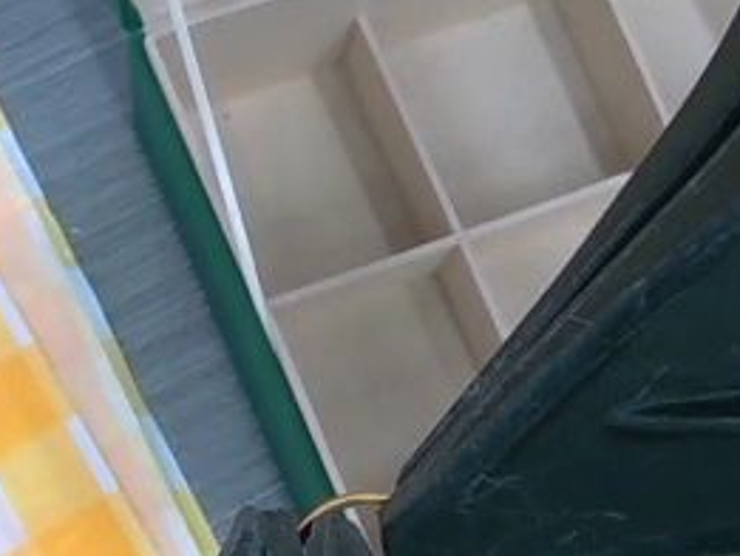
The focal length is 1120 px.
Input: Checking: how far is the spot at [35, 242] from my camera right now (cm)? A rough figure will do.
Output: approximately 35 centimeters
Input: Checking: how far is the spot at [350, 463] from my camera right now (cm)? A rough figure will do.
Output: approximately 35 centimeters
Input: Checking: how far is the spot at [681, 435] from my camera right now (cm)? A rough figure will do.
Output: approximately 12 centimeters
